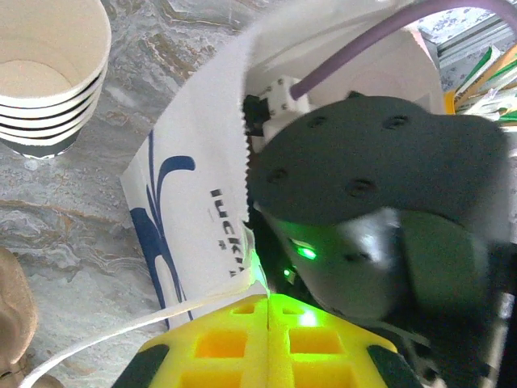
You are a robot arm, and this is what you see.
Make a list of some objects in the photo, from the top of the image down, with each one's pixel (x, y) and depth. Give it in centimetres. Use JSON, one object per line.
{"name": "white paper cup", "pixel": [51, 51], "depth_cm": 23.4}
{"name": "white paper cup", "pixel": [96, 84], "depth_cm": 18.8}
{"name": "white paper cup", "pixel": [87, 111], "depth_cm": 21.7}
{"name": "brown cardboard cup holder", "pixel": [18, 310], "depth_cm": 23.1}

